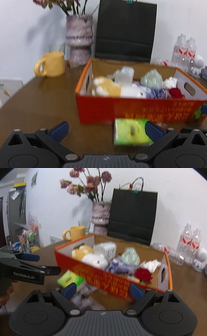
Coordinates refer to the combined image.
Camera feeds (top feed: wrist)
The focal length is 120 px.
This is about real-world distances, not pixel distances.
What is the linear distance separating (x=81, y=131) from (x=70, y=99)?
0.116 meters

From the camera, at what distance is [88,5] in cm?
52.4

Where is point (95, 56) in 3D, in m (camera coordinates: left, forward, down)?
(0.034, 0.524, -0.121)

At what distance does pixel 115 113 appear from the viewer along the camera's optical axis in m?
0.209

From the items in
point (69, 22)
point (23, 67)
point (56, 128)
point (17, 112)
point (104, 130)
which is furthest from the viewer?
point (23, 67)

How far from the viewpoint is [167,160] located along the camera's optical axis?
47 mm

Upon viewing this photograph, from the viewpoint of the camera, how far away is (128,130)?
0.187 meters

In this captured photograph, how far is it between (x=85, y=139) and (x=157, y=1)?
690 mm

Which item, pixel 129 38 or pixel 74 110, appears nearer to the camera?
pixel 74 110

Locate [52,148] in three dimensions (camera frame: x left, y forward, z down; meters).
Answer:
(0.033, 0.063, 0.040)

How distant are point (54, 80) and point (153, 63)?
46.8 cm

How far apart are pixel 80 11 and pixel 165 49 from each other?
506 mm

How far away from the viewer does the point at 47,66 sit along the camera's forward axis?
1.350ft

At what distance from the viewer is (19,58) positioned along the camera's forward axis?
683 mm

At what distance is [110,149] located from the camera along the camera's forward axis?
0.176m

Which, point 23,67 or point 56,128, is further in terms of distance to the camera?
point 23,67

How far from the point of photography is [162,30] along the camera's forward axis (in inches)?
21.59
